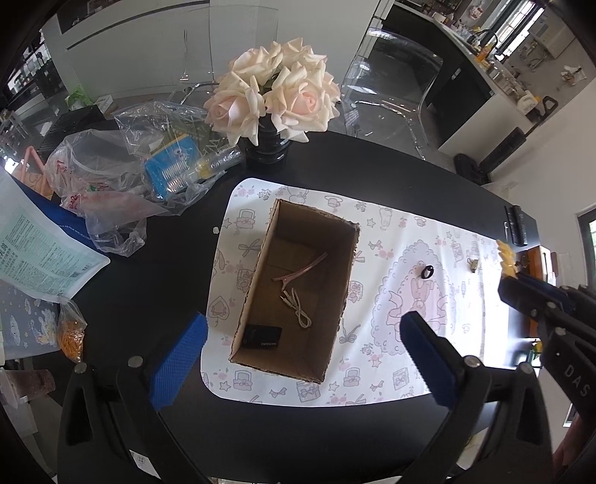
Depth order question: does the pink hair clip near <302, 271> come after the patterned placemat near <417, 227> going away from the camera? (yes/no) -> No.
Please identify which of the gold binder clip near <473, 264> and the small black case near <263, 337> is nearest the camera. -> Looks like the small black case.
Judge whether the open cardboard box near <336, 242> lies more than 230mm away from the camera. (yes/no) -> Yes.
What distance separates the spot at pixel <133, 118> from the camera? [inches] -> Close to 11.9in.
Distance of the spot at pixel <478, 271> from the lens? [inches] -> The camera is 18.4in from the spot at pixel <478, 271>.
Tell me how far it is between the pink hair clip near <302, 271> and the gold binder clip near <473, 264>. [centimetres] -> Estimated: 43.9cm.
